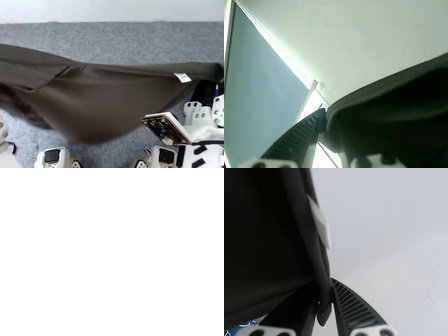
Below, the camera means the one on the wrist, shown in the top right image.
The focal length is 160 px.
> What's the depth to point x=373, y=70, in centimeters?
Approx. 56.2 centimetres
> What is the true 3D distance from point x=373, y=70 to point x=260, y=40, in centimeters?
Approx. 66.2 centimetres
> I'm wondering how far point x=302, y=25 is from point x=321, y=95. (in centimeters)
Approx. 32.0 centimetres
> Check the photo: how much farther is point x=260, y=40 than point x=412, y=61, in centimeters?
Approx. 38.7 centimetres
> Work out which of point x=380, y=9 and point x=301, y=50 is closer to the camera.
Point x=380, y=9
> How far from the camera would you say point x=321, y=95 is, in centimeters?
Approx. 70.8 centimetres
